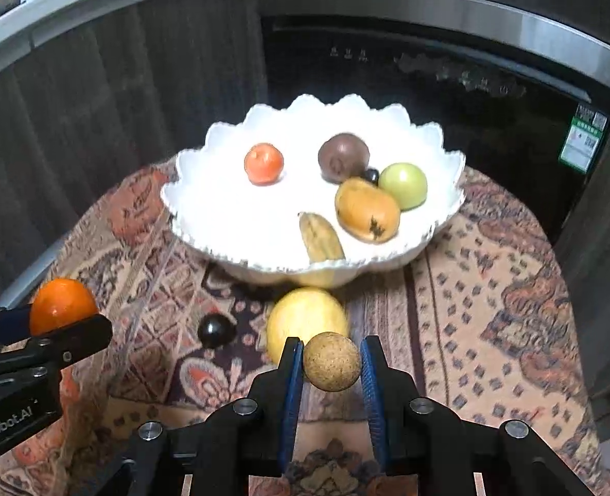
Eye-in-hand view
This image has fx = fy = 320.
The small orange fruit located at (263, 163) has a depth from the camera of 33.9 centimetres.
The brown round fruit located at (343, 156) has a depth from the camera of 31.7 centimetres.
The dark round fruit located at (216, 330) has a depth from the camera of 22.6 centimetres.
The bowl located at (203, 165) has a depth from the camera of 33.5 centimetres.
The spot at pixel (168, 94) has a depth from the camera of 48.9 centimetres.
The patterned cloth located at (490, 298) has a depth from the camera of 23.6 centimetres.
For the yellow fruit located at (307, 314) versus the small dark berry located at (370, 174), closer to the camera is the yellow fruit.
